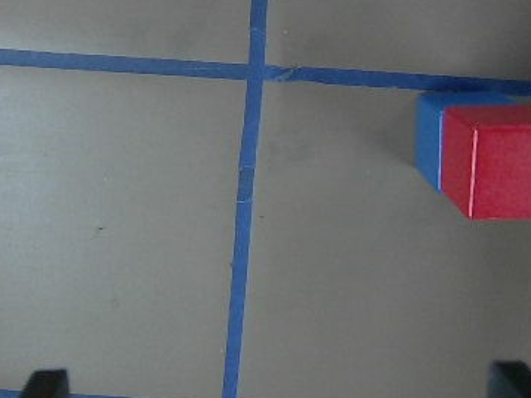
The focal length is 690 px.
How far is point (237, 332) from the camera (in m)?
0.47
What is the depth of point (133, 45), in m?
0.42
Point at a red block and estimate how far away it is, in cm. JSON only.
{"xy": [505, 166], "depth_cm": 33.8}
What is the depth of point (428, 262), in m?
0.45
